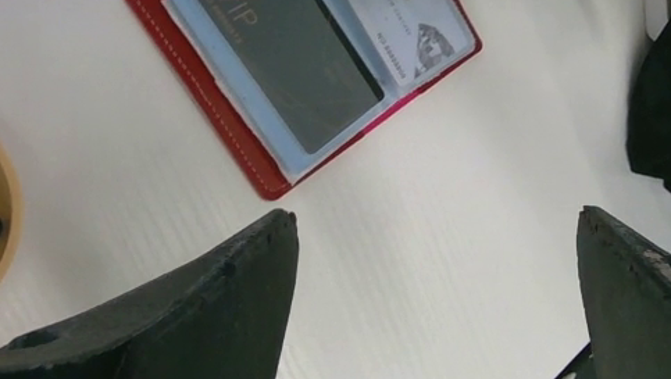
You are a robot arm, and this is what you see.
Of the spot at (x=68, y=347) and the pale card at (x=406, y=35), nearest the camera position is the spot at (x=68, y=347).
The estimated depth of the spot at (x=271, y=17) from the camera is 27.1 cm.
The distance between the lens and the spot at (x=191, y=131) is 25.7 cm.
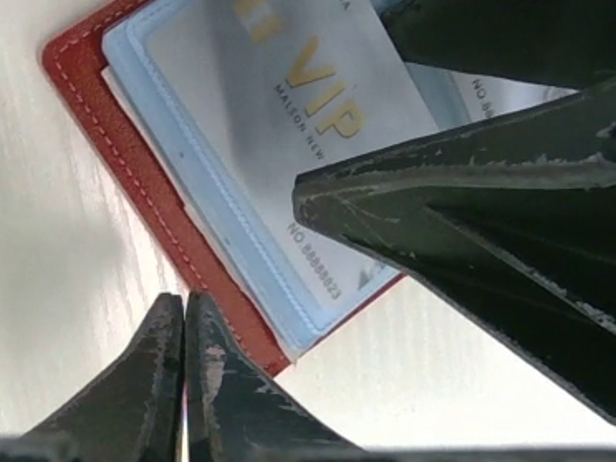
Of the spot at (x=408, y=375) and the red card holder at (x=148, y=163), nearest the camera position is the red card holder at (x=148, y=163).
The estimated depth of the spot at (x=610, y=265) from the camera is 12.6 cm.
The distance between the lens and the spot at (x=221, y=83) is 16.7 cm.
